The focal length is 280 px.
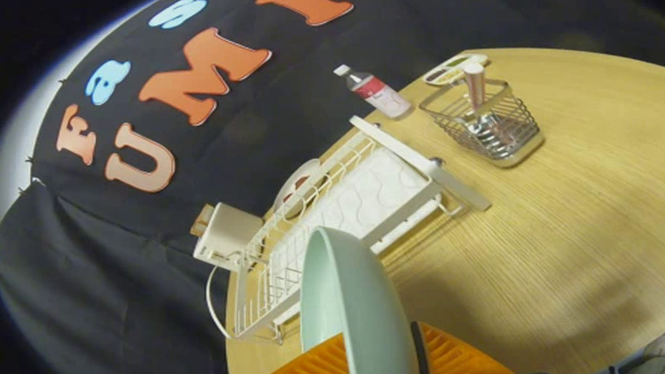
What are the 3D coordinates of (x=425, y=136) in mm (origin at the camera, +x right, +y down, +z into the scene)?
(151, -102, 447)

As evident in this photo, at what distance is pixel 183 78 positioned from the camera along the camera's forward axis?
0.713m

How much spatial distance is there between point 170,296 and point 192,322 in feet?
0.525

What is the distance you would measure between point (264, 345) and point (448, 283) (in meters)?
0.355

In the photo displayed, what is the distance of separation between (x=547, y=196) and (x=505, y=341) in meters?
0.150

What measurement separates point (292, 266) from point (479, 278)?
1.137ft

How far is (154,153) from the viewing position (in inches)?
32.97

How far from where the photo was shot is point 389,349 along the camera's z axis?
78 mm

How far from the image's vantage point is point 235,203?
95.7 centimetres

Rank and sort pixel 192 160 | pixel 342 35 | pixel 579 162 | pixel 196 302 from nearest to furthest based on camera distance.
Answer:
pixel 579 162
pixel 342 35
pixel 192 160
pixel 196 302

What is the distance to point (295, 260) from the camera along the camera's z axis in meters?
0.483

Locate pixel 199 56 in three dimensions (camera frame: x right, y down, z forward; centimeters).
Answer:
(-41.0, -45.8, 67.6)

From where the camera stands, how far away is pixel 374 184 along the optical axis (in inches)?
16.04

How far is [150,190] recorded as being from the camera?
91.6 centimetres

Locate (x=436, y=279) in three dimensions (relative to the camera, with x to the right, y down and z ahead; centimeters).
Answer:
(9.7, 9.9, 23.5)

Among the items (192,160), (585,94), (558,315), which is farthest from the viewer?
(192,160)

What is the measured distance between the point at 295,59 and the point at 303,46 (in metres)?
0.047

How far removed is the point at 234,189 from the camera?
92.4cm

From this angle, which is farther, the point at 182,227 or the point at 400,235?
the point at 182,227

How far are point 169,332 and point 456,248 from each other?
118.7 cm

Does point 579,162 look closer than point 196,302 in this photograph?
Yes

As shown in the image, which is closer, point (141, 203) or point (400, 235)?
point (400, 235)

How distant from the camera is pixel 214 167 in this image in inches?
34.60
